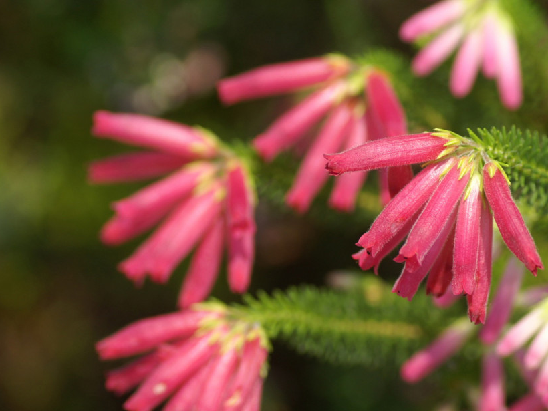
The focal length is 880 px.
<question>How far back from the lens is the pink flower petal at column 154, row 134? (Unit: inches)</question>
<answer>Close to 8.6 inches.</answer>
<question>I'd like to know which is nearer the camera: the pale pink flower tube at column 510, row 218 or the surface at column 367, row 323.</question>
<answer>Looks like the pale pink flower tube at column 510, row 218.</answer>
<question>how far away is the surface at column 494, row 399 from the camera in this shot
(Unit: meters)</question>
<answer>Close to 0.212 meters.</answer>
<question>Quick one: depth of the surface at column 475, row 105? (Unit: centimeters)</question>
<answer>24.7 centimeters, roughly.</answer>
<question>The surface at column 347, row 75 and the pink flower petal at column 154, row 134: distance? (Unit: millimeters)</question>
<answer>About 50 millimeters apart.</answer>
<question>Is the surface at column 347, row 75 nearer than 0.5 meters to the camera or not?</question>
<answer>Yep</answer>
